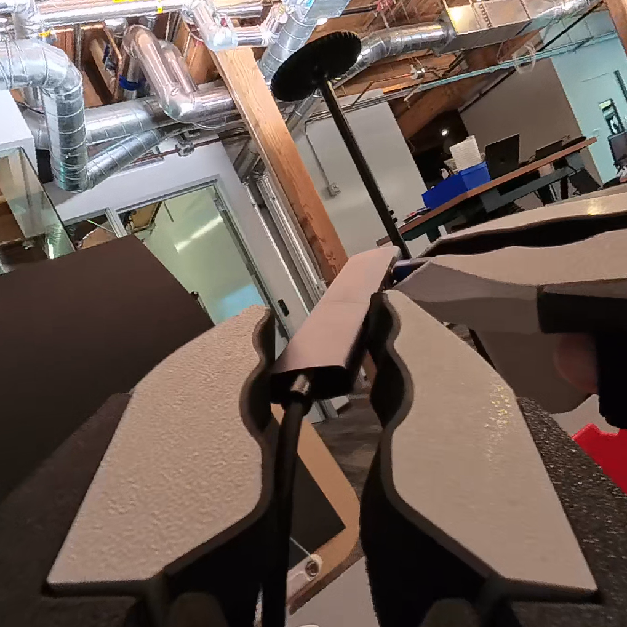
- What depth does the camera see the spot at 10,477 at (centimeters)? Answer in JSON.
- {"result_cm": 40.1}
- Give me the depth of the spot at 621,243. (in centimeters) Answer in JSON.
- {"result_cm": 13.7}
- What is the Euclidean distance between the spot at 168,560 and the spot at 621,243 (centimeters)? Answer in JSON.
- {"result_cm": 13.9}
